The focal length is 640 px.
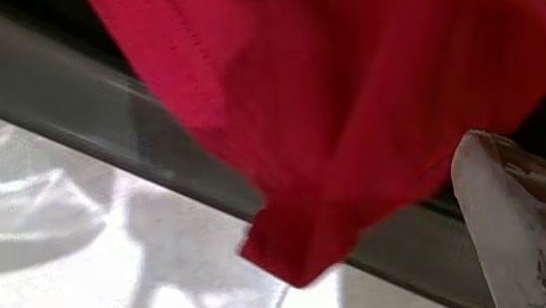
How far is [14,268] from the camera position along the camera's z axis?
610 mm

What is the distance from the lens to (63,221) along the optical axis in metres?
0.607

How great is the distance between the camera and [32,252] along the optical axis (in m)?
0.609

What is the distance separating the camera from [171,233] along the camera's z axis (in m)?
0.597

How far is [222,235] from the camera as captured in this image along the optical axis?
59.4 cm

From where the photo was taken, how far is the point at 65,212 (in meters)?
0.607
